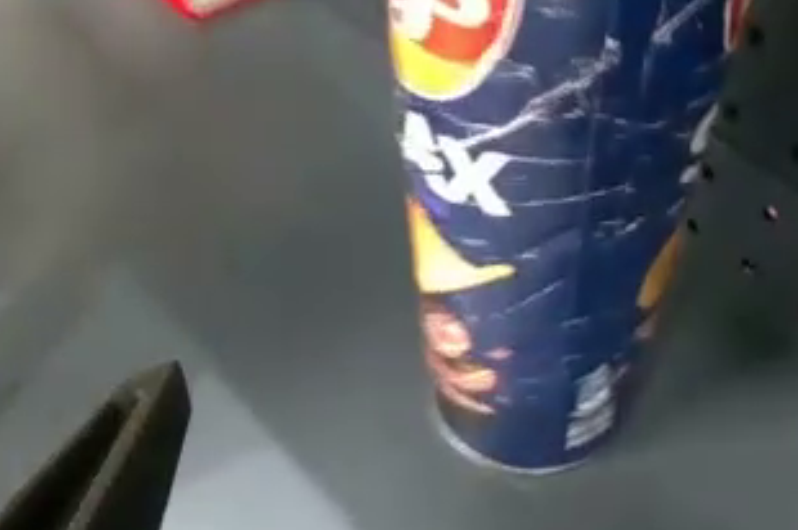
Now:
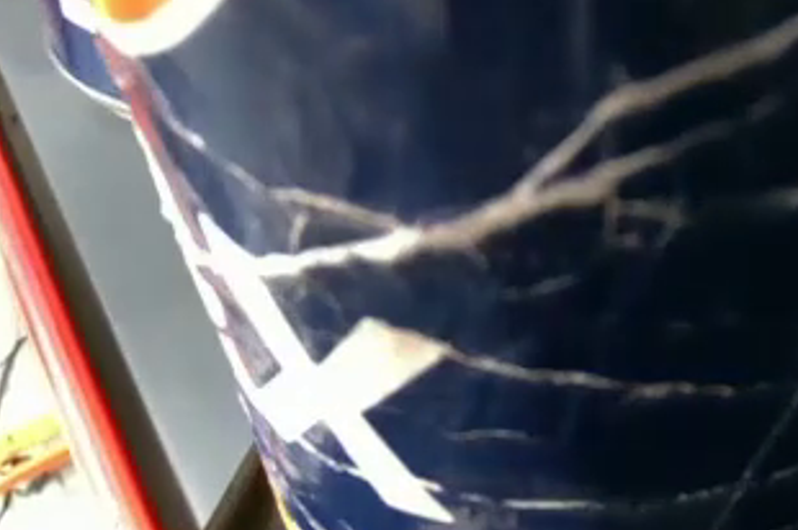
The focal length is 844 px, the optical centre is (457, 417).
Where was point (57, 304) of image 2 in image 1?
out of view
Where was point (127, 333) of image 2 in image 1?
out of view
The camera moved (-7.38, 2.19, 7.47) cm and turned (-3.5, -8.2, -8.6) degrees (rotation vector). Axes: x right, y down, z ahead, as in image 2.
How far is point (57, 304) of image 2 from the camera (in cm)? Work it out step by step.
In image 1: out of view, so can't triangulate
Estimated depth ≈ 21.9 cm
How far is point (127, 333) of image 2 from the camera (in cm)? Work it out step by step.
In image 1: out of view, so can't triangulate
Estimated depth ≈ 21.6 cm
